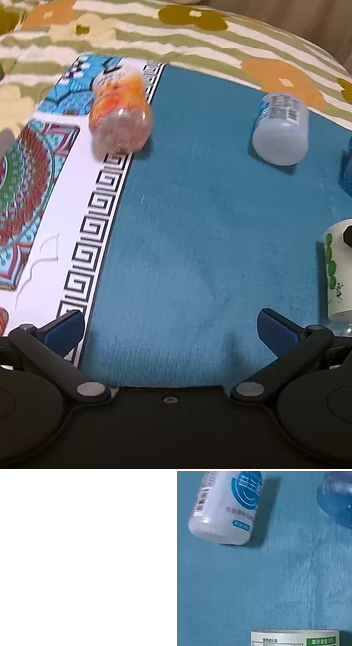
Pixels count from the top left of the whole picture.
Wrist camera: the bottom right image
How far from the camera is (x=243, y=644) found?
0.220m

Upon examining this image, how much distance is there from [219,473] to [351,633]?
17.2 cm

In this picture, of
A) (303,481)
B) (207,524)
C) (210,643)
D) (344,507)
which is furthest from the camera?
(210,643)

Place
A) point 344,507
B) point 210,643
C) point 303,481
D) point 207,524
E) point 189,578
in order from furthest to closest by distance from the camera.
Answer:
point 189,578 > point 210,643 > point 303,481 > point 207,524 > point 344,507

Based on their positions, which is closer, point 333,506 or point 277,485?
point 333,506

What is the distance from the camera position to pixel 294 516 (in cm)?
21.9

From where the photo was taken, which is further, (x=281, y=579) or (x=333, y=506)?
(x=281, y=579)

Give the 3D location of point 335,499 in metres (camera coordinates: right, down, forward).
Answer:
(0.045, -0.039, 0.151)

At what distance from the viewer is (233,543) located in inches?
9.20

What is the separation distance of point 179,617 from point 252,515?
15.5 cm

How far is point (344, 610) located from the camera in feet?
0.579

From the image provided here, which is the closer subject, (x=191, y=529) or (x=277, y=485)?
(x=191, y=529)

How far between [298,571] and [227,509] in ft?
0.261

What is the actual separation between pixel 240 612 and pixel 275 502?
11.1 cm

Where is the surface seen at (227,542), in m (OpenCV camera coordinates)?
(-0.036, -0.016, 0.235)

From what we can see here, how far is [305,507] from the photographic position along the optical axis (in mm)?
214

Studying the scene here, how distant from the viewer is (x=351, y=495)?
5.33 inches

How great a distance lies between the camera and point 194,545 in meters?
0.286

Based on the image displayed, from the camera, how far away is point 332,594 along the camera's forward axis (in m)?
0.184

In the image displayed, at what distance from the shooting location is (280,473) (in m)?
0.239

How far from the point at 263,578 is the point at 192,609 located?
0.332ft

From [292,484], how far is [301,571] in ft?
0.286

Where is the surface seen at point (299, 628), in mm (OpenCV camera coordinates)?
(29, 57, 193)
